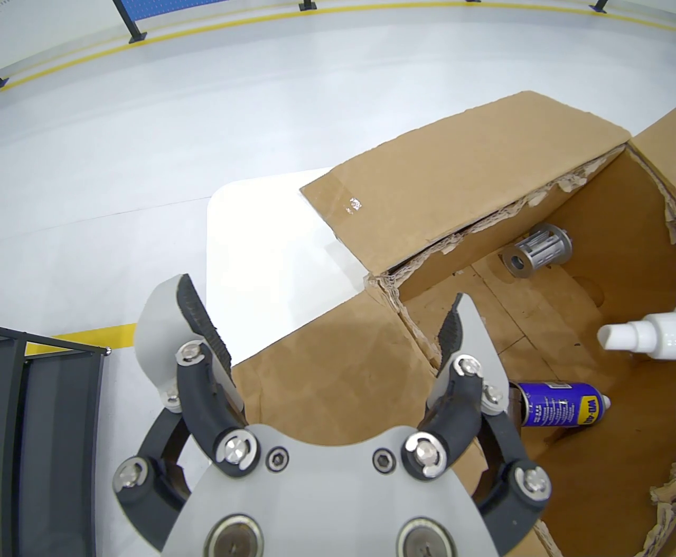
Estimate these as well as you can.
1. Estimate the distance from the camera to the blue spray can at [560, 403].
231 millimetres
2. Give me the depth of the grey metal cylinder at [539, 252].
289 millimetres
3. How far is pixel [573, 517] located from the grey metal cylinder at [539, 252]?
256 millimetres
